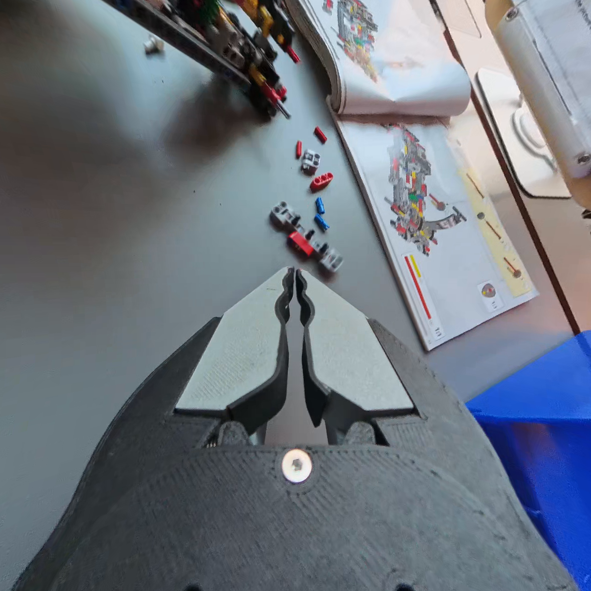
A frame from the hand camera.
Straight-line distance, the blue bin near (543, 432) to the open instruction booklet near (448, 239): 8.7 in.
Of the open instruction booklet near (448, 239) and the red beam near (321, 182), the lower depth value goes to the red beam.
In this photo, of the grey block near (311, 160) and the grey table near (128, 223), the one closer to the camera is the grey table.
